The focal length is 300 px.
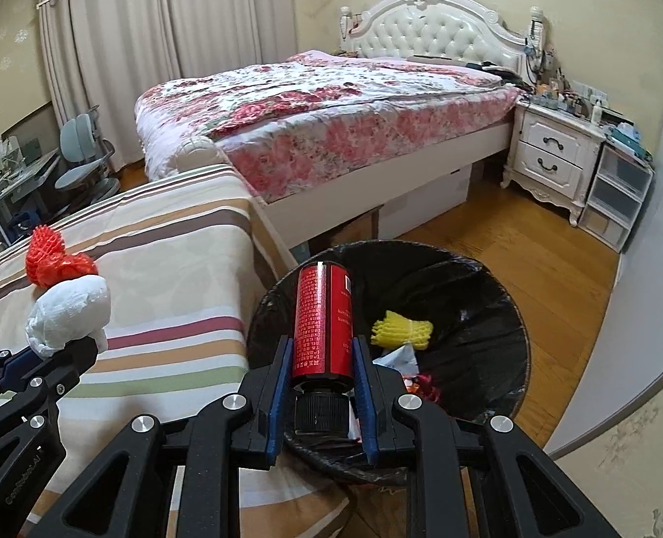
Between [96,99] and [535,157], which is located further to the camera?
[96,99]

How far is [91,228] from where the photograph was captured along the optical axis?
1.054 ft

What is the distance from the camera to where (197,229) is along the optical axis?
284 millimetres

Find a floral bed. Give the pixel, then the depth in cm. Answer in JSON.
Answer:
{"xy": [347, 107], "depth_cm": 73.8}

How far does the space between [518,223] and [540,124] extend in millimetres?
551

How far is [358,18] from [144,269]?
2904mm

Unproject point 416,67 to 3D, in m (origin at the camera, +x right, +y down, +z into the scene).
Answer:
(0.457, -1.071, 1.308)

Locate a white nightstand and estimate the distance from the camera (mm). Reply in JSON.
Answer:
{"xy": [553, 160], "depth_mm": 1182}

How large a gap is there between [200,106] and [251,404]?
1.038 metres

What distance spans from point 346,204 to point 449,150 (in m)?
0.540

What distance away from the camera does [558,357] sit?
752 millimetres

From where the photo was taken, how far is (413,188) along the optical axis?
107.7 cm

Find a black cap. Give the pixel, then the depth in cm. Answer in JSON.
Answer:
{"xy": [321, 412], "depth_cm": 9.6}

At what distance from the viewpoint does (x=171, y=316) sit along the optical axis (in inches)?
7.89

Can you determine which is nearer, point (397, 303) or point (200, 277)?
point (200, 277)

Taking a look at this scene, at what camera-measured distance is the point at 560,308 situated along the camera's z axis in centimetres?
88.8

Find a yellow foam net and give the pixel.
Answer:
[401,332]

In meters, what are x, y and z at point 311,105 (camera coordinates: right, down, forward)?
(-0.050, -0.420, 0.693)

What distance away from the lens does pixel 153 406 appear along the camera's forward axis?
0.480ft

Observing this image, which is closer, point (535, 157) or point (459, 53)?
point (535, 157)

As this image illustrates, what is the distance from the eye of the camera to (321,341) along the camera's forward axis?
0.105 m

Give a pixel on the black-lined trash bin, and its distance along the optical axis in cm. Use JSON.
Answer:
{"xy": [485, 298], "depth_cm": 29.6}
